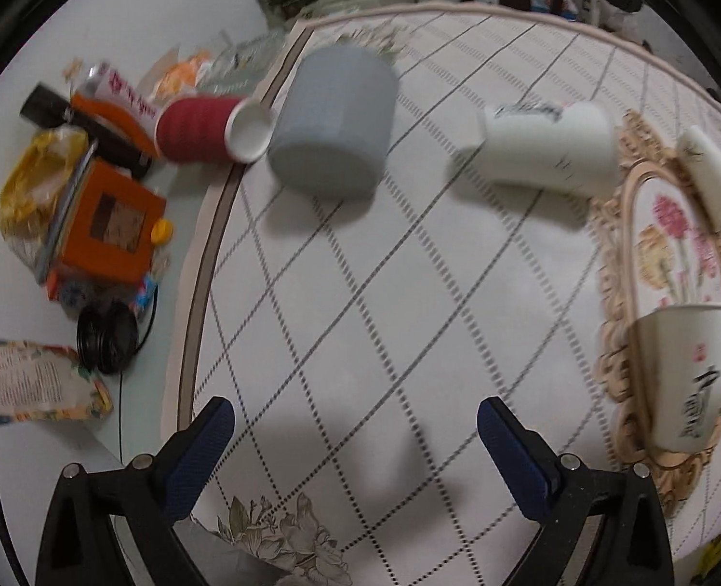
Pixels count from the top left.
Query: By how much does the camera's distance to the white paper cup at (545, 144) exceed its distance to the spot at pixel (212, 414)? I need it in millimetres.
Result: 44 millimeters
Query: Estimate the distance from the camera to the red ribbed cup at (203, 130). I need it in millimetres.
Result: 212 millimeters
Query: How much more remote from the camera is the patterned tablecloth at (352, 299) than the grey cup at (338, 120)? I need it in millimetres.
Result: 44 millimeters
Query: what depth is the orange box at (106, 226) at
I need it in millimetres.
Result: 217 millimeters
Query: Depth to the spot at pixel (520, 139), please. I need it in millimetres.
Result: 139 millimeters
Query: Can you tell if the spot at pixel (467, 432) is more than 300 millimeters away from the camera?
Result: No
